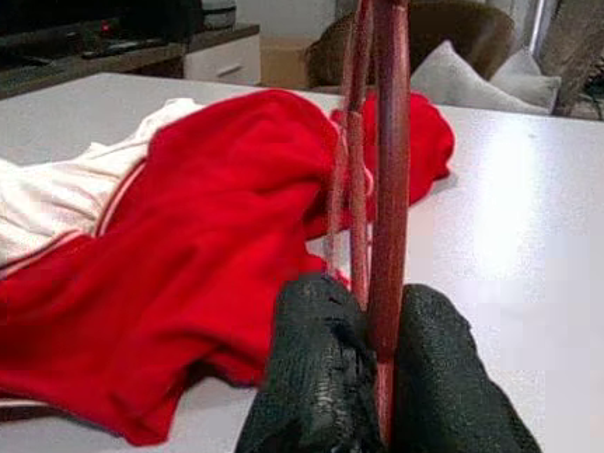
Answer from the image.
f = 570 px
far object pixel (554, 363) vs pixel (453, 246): pixel (453, 246)
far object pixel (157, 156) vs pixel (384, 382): pixel (157, 156)
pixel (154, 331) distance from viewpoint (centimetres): 25.5
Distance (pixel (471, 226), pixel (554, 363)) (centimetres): 16.6
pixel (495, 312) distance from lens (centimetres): 33.7
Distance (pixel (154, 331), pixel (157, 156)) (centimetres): 17.8
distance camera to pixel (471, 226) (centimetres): 44.3
